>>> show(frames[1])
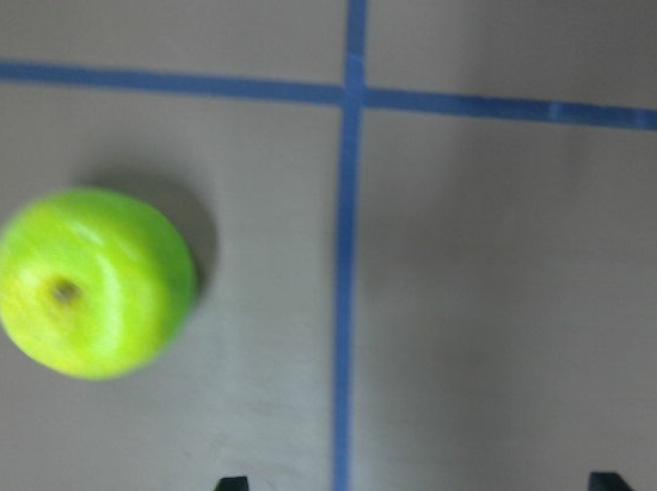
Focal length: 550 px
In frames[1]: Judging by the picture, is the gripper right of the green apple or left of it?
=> Right
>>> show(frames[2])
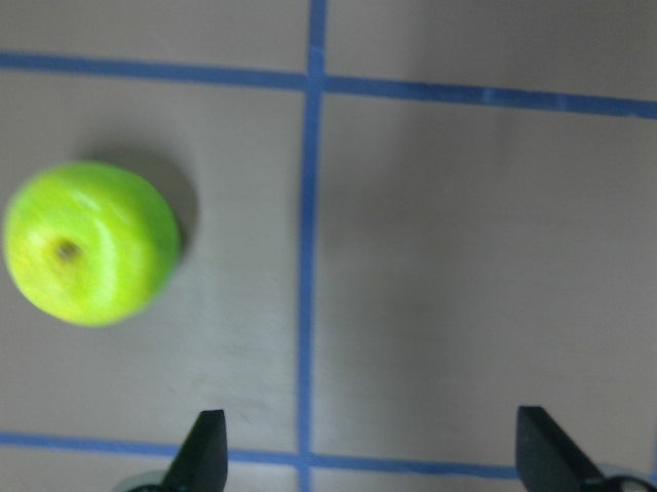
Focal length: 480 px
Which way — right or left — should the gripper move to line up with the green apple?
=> Left
